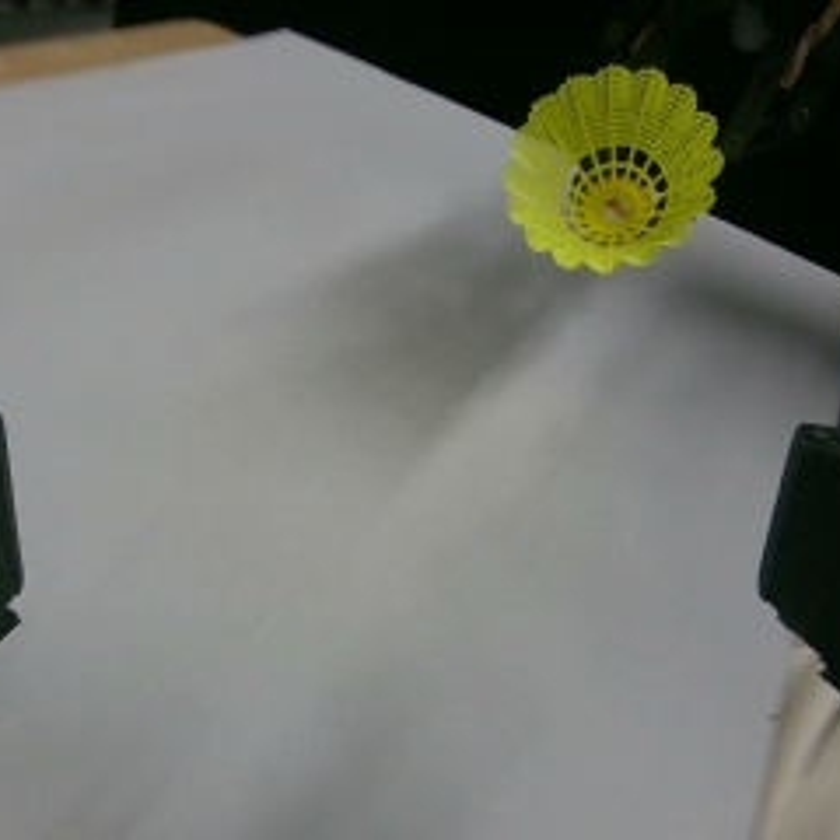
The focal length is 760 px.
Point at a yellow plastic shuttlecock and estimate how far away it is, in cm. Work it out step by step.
Position in the image: (614, 162)
Opposite edges: (558, 87), (663, 244)
Span in the image = √((663 − 558)² + (244 − 87)²) = 189 px
Actual span ≈ 6.2 cm
Distance from the camera = focal length × actual span ÷ span in the image = 760 × 6.2 ÷ 189 = 24.9 cm
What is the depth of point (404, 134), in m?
0.540
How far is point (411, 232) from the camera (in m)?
0.435
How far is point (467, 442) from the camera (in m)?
0.310
